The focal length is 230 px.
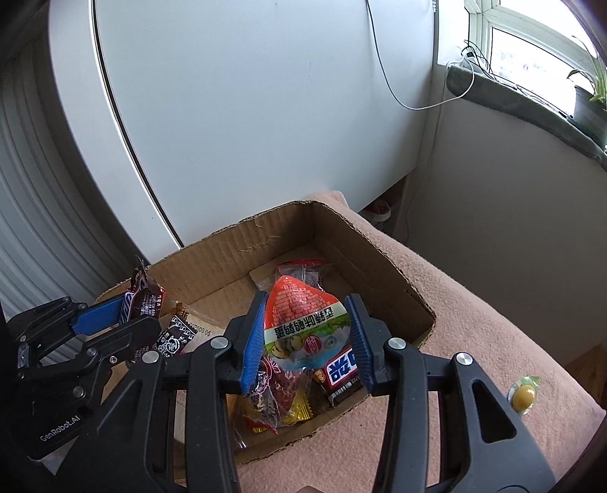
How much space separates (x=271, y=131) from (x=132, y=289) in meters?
0.211

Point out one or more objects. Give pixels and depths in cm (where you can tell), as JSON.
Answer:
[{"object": "yellow ball", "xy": [524, 394]}, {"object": "white wall panel", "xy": [246, 113], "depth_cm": 20.9}, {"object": "box", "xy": [378, 262], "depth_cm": 17.8}]

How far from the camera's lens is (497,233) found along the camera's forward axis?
0.483m

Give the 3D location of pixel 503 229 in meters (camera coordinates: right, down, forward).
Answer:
(0.536, -0.028, 0.462)

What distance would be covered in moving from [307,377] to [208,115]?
0.769ft

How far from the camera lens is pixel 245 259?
229 millimetres

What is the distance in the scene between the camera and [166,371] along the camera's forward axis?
6.1 cm

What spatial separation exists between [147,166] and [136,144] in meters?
0.024

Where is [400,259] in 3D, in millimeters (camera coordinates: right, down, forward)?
(104, 22, 239)

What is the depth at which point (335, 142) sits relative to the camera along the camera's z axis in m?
0.328

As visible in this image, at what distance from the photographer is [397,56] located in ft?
0.974

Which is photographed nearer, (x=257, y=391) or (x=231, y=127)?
(x=257, y=391)

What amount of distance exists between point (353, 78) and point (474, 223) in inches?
20.57

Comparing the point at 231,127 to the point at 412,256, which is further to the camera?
the point at 412,256

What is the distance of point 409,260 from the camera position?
237 millimetres

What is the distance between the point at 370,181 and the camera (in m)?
0.463

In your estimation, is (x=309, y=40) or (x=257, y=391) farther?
(x=309, y=40)

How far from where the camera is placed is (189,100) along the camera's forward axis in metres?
0.160
